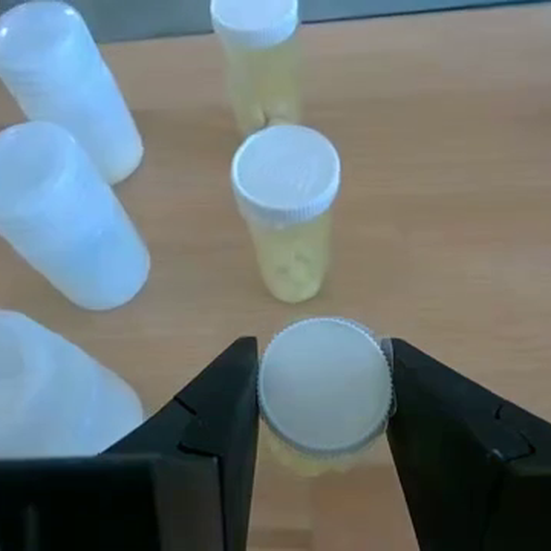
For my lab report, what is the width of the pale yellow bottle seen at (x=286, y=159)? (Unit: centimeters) About 2.2 centimeters
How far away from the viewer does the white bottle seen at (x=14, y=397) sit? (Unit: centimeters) About 10.0 centimeters
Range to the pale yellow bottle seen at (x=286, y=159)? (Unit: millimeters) About 124 millimeters
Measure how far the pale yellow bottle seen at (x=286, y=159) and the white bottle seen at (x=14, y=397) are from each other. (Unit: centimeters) About 8.1 centimeters
